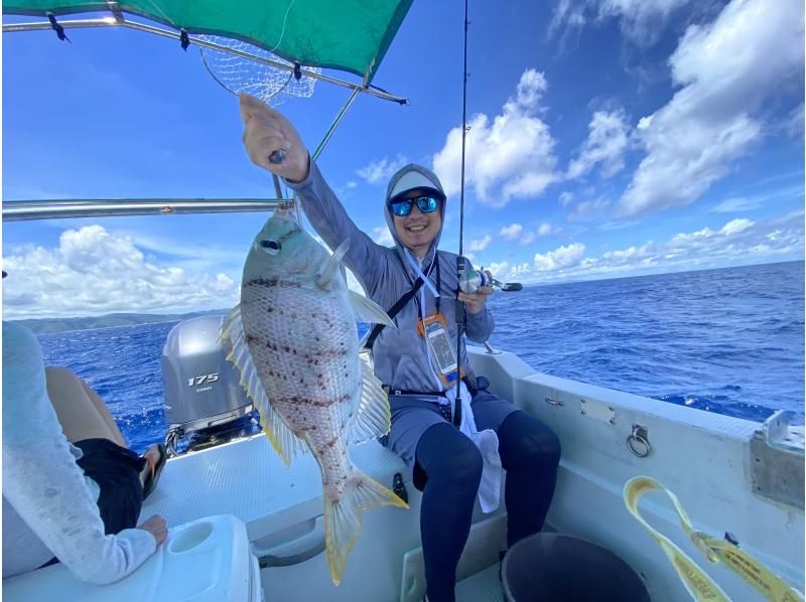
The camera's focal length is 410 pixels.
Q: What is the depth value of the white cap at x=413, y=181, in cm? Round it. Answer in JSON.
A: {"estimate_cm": 148}
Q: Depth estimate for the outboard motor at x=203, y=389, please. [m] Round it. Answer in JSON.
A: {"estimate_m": 1.87}
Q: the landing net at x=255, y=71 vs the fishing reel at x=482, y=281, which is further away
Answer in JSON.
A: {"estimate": "landing net"}
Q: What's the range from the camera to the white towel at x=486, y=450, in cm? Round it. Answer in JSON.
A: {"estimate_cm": 122}
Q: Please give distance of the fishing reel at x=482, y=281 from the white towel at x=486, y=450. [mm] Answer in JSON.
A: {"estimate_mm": 524}
